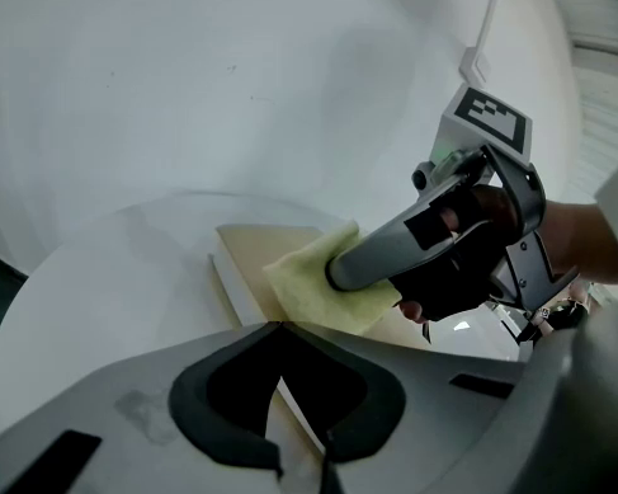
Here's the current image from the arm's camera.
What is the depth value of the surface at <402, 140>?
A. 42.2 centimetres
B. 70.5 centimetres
A

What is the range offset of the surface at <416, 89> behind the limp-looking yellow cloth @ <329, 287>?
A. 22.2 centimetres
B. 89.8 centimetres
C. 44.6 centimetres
A

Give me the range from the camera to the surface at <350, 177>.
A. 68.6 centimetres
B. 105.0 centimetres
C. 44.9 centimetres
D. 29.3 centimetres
C

